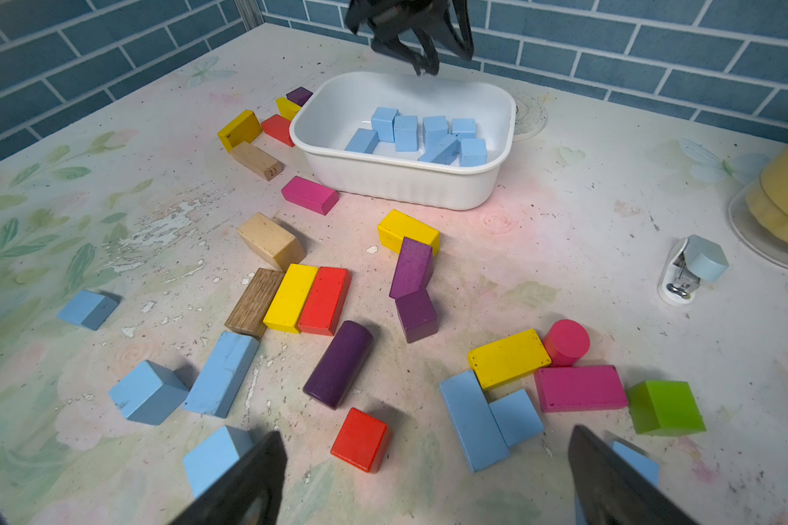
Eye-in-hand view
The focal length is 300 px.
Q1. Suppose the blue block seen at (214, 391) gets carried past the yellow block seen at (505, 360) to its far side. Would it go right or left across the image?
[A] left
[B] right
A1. B

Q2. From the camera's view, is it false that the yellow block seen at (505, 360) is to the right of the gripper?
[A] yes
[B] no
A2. B

